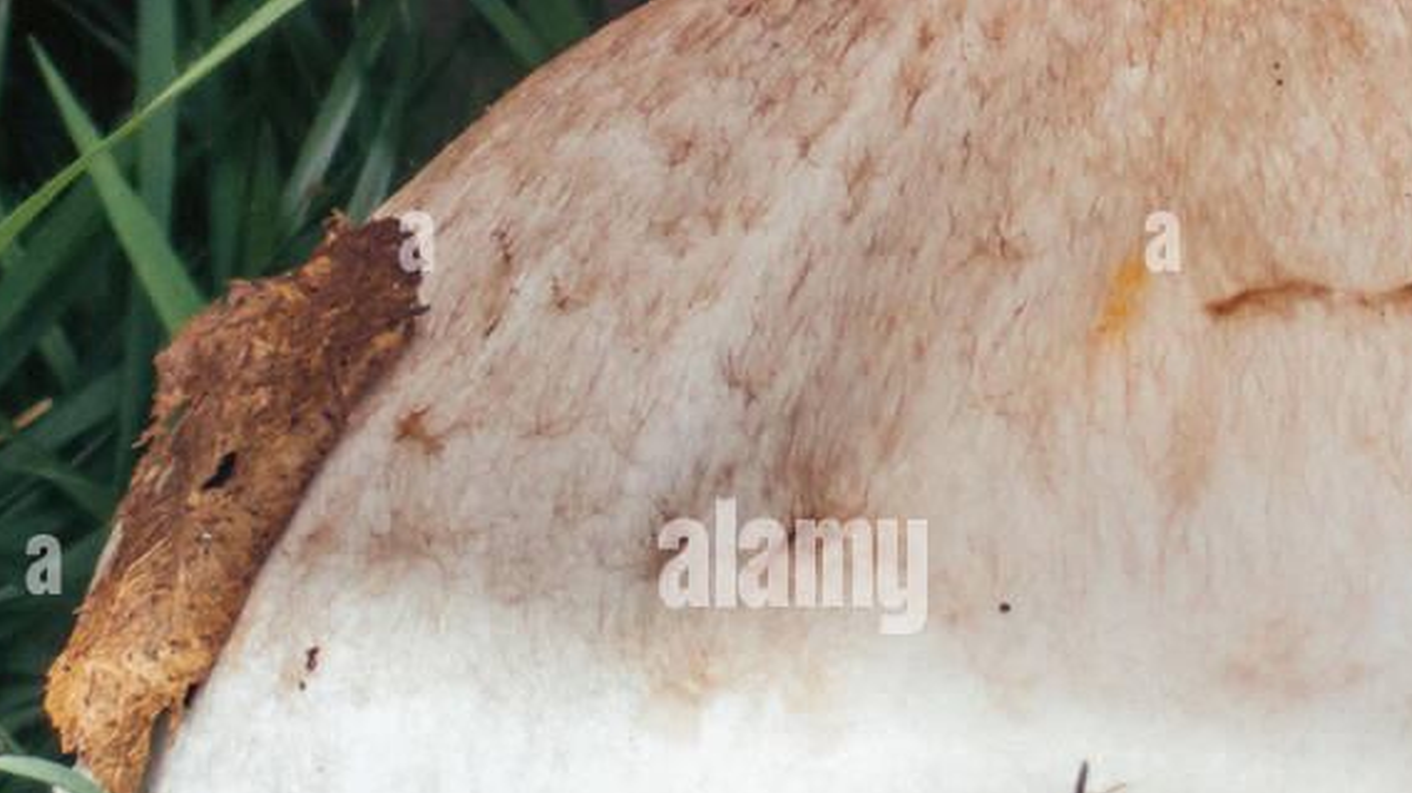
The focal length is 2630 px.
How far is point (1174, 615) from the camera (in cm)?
13.0
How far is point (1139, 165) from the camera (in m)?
0.143
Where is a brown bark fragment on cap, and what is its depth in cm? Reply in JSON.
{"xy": [222, 488], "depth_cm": 15.5}
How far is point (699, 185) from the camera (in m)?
0.154
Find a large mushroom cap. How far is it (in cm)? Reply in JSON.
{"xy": [1152, 488], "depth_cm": 13.3}
